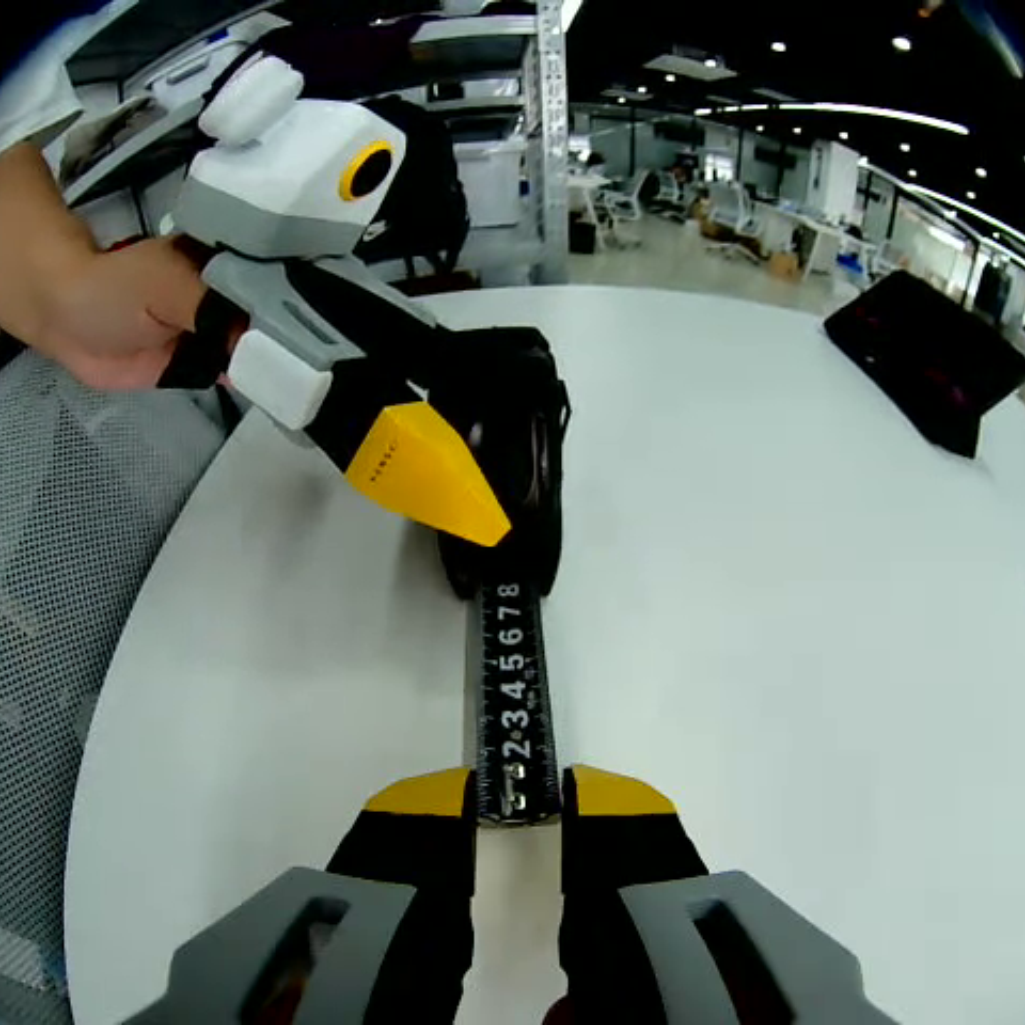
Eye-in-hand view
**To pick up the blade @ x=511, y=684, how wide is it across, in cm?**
Approximately 1.9 centimeters.

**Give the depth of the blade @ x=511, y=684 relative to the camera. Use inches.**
4.9 inches or so.

